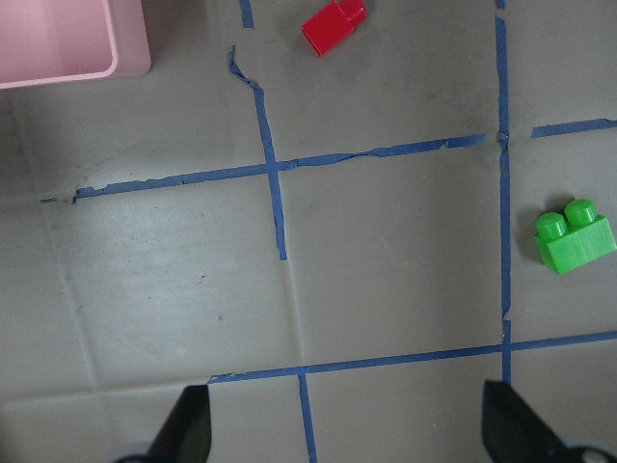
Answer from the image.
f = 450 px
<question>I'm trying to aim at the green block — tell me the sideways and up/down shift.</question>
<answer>Right 24.8 cm, then up 1.9 cm.</answer>
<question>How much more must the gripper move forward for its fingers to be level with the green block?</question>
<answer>Approx. 29.2 cm.</answer>
